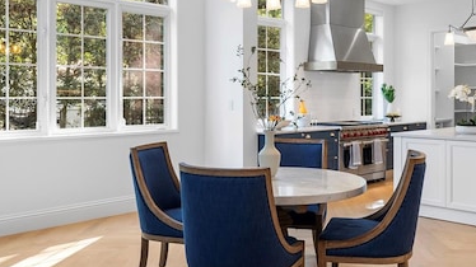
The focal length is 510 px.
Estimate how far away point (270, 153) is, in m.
3.283
